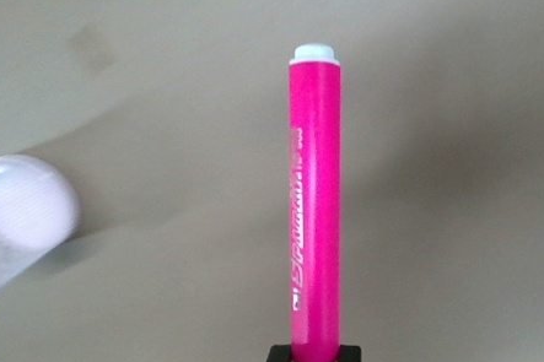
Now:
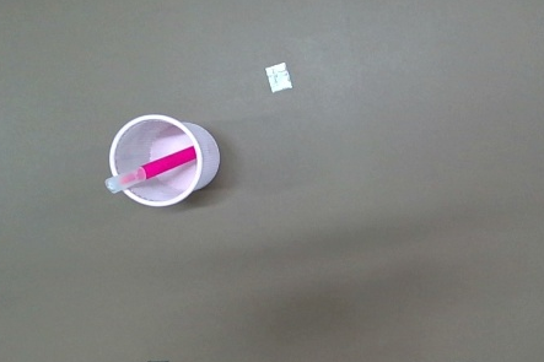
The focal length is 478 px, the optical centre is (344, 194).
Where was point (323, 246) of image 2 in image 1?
[259, 279]
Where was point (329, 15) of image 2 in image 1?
out of view
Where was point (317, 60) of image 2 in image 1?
[137, 7]
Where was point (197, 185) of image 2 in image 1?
[23, 267]
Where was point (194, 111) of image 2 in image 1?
[5, 141]
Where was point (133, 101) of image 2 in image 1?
out of view
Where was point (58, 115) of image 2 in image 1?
out of view
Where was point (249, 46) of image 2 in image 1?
[27, 17]
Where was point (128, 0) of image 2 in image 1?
out of view
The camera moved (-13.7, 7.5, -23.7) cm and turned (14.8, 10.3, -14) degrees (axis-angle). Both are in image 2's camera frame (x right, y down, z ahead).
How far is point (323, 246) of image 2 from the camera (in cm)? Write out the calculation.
In image 1: (259, 279)
Lens distortion: small
Without the rotation = (259, 279) rotated by (-14.8, -10.3, 14) degrees = (118, 385)
Disparity in x = 118 - 323 = -205 px
Pixels from centre = 118 - 344 = -226 px
Depth = (focal length * move right - pixels from centre * move ahead) / disparity = (478 * (-13.7) - (-226) * (-23.7)) / (-205) = (-6548.6 - 5356.2) / (-205) = -11904.8 / (-205) = 58.1 cm
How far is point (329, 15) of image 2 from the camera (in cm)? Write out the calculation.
In image 1: out of view, so can't triangulate
Depth ≈ 54.2 cm
